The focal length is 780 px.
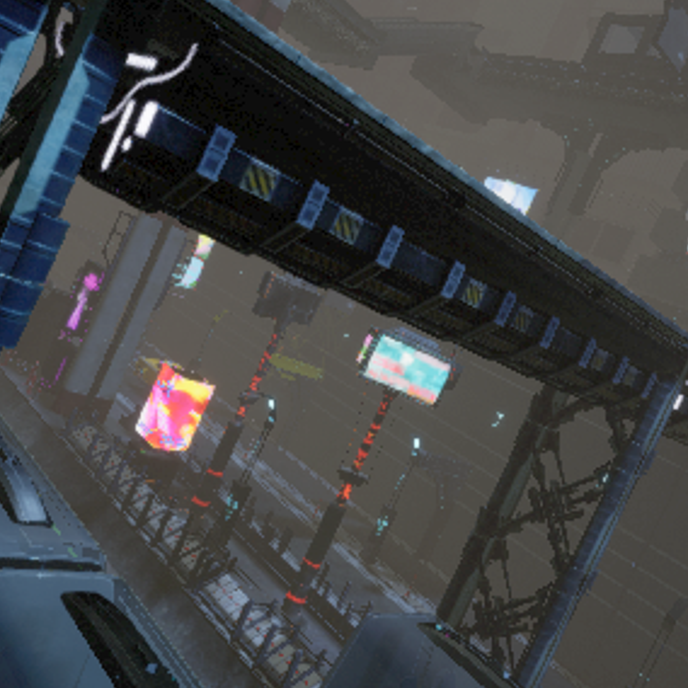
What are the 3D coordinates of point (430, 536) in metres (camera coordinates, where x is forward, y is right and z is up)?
(34.98, 4.07, -8.81)

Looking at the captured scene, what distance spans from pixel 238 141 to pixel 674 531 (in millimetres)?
24930

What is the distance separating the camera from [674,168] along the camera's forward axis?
48647 mm

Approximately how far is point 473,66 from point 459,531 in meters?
24.8

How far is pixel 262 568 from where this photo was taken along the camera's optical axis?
2711cm

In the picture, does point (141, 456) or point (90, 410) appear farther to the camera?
point (90, 410)

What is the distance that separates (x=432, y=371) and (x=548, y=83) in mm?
22770

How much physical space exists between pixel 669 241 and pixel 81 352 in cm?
3106

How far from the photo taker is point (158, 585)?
23.9 meters

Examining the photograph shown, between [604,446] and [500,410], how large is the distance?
5.70 meters

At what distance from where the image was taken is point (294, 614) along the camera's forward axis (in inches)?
936

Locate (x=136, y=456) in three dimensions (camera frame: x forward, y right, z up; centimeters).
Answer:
(3006, -752, -423)

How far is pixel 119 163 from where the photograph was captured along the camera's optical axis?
26.5ft

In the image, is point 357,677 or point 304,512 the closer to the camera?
point 357,677

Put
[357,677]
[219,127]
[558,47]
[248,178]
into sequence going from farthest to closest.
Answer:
[558,47] > [357,677] > [248,178] > [219,127]

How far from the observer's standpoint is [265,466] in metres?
39.3

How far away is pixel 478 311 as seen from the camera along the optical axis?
39.0 ft

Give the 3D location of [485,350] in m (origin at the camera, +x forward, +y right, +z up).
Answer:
(13.03, 2.47, -0.11)

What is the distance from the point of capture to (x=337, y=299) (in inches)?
1651

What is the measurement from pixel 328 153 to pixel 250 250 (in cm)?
162

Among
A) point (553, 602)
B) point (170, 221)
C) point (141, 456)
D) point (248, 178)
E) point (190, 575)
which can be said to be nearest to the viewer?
point (248, 178)

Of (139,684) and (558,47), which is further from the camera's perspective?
(558,47)

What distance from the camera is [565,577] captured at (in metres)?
16.2
